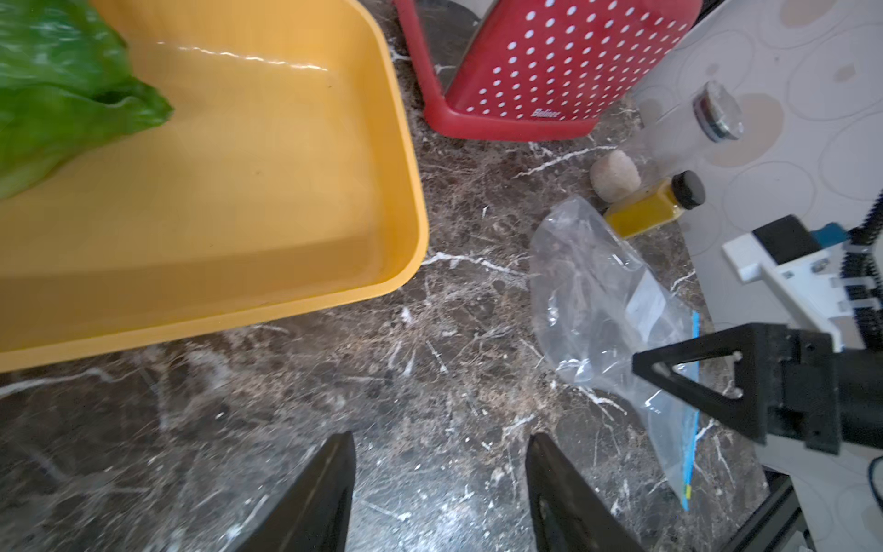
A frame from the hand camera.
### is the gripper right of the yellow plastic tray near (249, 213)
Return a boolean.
true

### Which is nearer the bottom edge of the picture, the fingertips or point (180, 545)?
point (180, 545)

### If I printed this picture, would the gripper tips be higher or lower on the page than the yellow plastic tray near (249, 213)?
lower

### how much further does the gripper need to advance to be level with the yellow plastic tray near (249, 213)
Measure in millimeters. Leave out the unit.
181

